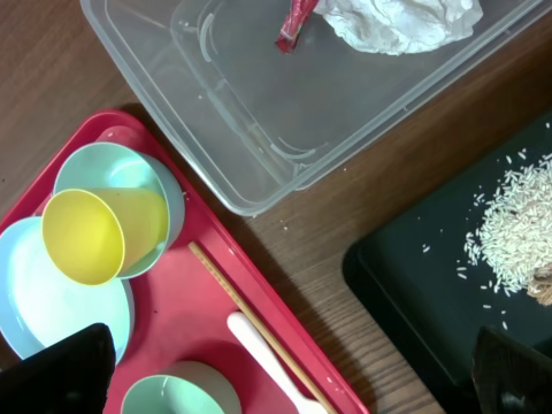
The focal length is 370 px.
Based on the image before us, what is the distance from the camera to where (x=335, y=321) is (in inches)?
13.16

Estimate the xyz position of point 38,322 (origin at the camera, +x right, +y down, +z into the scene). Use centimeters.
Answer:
(-27.2, 13.3, 43.7)

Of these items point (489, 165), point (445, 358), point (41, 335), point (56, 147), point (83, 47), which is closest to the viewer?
point (489, 165)

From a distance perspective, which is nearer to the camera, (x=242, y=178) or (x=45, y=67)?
(x=242, y=178)

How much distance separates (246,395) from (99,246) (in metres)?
0.203

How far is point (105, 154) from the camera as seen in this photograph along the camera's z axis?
1.112 ft

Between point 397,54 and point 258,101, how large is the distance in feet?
0.389

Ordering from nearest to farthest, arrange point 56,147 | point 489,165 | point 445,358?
point 489,165, point 445,358, point 56,147

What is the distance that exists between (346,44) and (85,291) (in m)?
0.360

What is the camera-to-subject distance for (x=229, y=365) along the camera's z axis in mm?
373

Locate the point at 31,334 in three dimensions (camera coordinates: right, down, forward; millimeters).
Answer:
(-282, 147, 440)

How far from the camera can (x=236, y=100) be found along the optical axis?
327mm

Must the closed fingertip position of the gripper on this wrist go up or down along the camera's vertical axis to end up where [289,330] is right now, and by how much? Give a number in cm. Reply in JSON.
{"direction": "down", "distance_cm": 8.0}

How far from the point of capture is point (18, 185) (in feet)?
1.376

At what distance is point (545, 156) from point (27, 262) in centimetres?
51.3

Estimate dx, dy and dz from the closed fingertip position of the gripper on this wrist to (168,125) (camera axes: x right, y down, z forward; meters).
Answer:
(-0.072, -0.086, 0.146)

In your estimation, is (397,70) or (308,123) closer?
(397,70)

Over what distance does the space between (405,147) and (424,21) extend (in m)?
0.093

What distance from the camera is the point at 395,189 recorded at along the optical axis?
302 millimetres

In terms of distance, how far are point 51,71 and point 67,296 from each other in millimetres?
237

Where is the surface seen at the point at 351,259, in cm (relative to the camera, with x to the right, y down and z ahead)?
(6.5, 4.5, 31.9)

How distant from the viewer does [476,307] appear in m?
0.296

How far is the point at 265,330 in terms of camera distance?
0.347 metres

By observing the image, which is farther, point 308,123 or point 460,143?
point 308,123

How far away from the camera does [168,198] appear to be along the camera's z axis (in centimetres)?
31.6

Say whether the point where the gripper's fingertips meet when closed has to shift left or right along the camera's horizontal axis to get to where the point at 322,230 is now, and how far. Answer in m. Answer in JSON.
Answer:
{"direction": "right", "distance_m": 0.037}

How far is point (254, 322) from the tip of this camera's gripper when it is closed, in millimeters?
265
